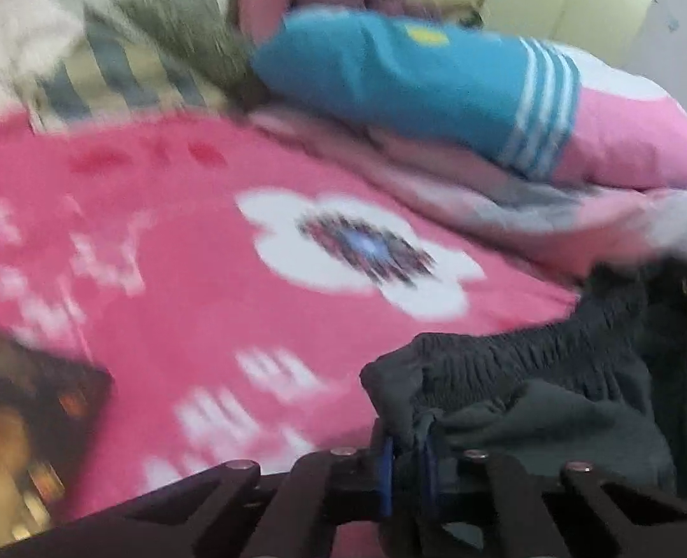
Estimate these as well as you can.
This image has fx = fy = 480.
The spot at pixel (283,83) is less than 20 inches from camera, true? Write 1 for yes and 0 for no.
Answer:
0
The spot at pixel (216,301) is less than 5.8 inches from camera, true? Write 1 for yes and 0 for no.
Answer:
0
The spot at pixel (179,413) is less than 20 inches from camera, true? Write 1 for yes and 0 for no.
Answer:
1
The spot at pixel (357,355) is less than 4 inches from camera, true? Write 1 for yes and 0 for no.
Answer:
0
The spot at pixel (393,290) is less than 7 inches from camera, true? Write 1 for yes and 0 for no.
Answer:
0
The spot at pixel (53,457) is less than 7.9 inches from camera, true? Write 1 for yes and 0 for no.
Answer:
1
Compute the depth of the spot at pixel (514,127) in camera coordinates. Round it.
Answer:
21 inches
How far is the spot at pixel (53,457) located from the spot at pixel (357,355)? Round it.
Answer:
7 inches
